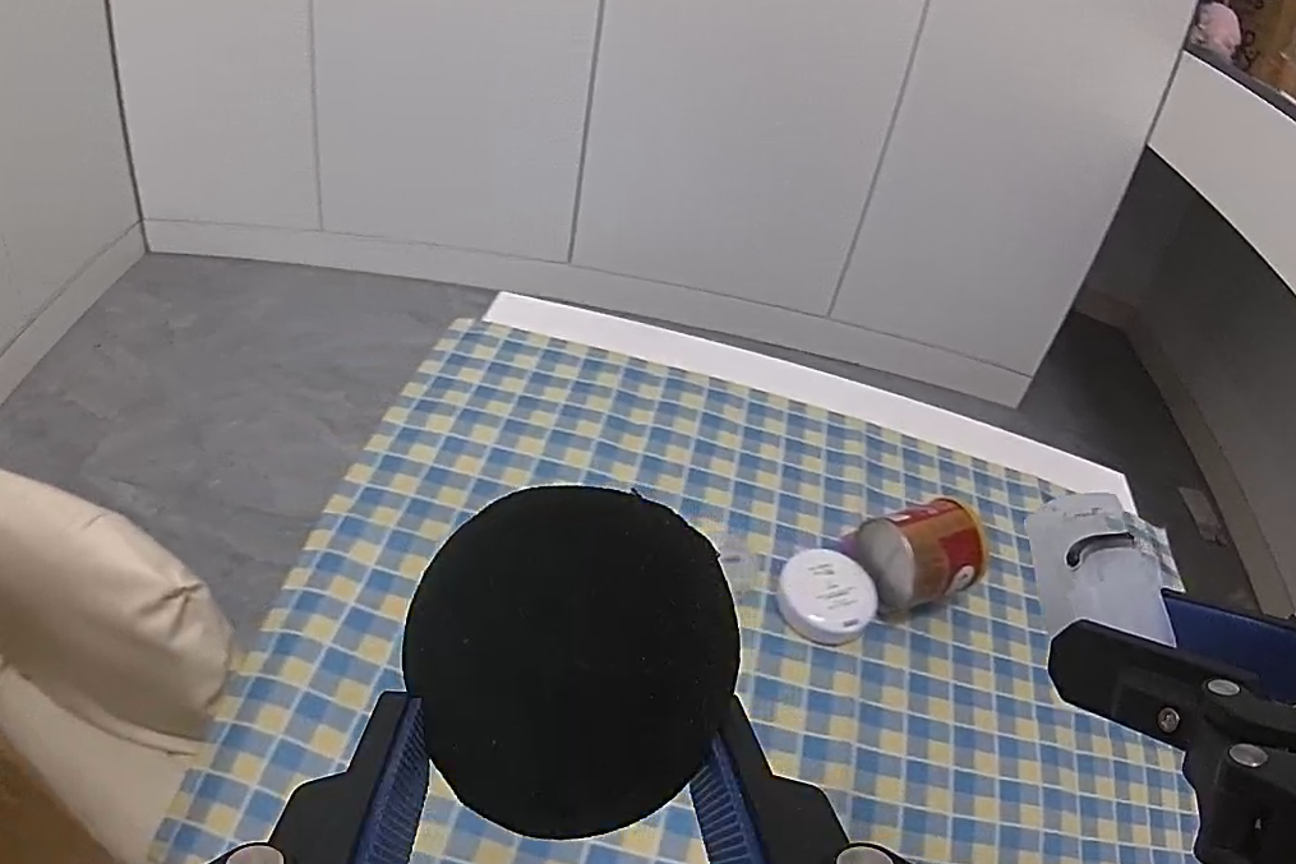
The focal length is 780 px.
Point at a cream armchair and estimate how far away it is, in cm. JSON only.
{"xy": [86, 638], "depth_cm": 33.1}
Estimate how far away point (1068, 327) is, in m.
1.65
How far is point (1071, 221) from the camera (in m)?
1.05
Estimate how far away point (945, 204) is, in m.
1.10
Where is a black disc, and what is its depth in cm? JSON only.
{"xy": [568, 645], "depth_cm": 11.6}
